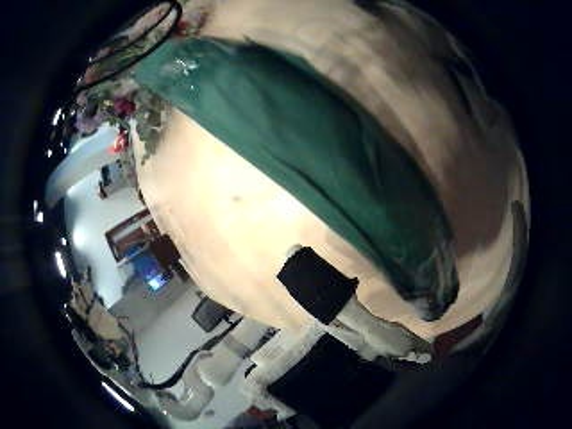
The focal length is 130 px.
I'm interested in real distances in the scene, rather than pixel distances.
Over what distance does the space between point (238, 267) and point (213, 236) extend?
0.168 feet

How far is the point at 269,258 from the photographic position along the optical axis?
0.118 m

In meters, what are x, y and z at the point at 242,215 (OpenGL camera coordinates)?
(-0.033, -0.004, -0.110)

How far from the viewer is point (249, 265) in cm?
14.5

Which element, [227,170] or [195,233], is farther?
[195,233]

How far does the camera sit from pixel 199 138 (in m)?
0.098

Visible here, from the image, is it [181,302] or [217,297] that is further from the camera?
[181,302]

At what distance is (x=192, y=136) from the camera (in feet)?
0.334

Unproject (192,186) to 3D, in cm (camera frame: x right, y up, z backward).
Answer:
(-10.4, 2.8, -13.8)

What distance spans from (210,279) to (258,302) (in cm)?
19.5

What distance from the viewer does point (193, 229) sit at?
0.641 feet

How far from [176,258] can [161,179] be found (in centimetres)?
37.1

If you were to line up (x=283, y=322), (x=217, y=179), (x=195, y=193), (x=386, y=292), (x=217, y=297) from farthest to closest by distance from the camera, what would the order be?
(x=217, y=297)
(x=283, y=322)
(x=195, y=193)
(x=217, y=179)
(x=386, y=292)

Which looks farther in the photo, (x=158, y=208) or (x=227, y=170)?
(x=158, y=208)

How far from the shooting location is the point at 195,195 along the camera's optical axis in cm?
14.1

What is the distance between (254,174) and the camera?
8.5cm

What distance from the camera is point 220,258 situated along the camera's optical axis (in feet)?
0.601

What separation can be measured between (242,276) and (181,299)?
310.1 centimetres

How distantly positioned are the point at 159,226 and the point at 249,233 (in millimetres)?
629

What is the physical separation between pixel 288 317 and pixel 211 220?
174 millimetres

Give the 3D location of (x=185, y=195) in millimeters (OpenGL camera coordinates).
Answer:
(-132, 21, -160)

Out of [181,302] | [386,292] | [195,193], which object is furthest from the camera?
[181,302]

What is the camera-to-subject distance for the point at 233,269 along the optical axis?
0.176 metres
